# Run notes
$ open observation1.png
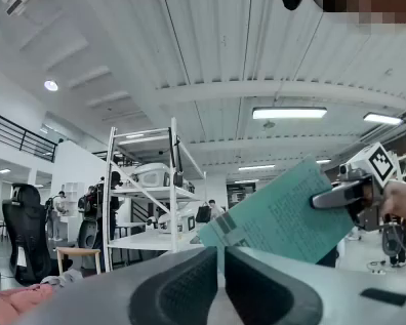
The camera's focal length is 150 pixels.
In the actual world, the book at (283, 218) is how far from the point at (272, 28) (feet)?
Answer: 6.2
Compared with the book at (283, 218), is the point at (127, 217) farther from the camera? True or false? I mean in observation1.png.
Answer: true
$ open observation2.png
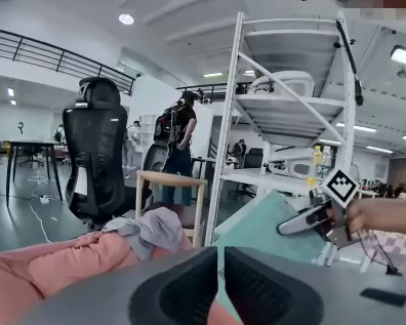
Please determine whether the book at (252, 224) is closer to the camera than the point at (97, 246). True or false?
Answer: true
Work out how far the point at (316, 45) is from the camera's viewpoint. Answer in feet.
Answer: 2.2
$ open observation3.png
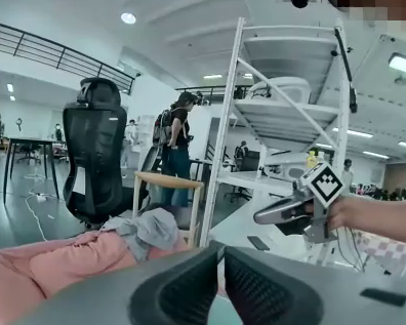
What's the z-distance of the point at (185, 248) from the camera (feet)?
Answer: 1.9
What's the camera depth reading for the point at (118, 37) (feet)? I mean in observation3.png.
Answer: 15.6
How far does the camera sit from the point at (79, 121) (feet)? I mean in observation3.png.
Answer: 2.6
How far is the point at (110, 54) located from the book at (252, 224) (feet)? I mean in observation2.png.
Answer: 23.8
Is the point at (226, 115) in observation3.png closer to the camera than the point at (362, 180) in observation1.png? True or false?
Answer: false
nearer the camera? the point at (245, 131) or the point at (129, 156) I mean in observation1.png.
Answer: point at (129, 156)
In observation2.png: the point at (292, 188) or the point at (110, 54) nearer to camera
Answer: point at (292, 188)
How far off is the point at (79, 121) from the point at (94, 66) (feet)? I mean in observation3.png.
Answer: 19.2
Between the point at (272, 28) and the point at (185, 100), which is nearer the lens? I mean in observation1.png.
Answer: point at (272, 28)
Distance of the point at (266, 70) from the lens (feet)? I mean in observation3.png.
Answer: 3.5
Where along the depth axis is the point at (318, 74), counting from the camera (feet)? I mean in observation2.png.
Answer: 3.0
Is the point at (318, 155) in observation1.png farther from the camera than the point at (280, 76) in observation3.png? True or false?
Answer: true
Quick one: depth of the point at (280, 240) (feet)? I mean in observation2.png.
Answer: 0.9
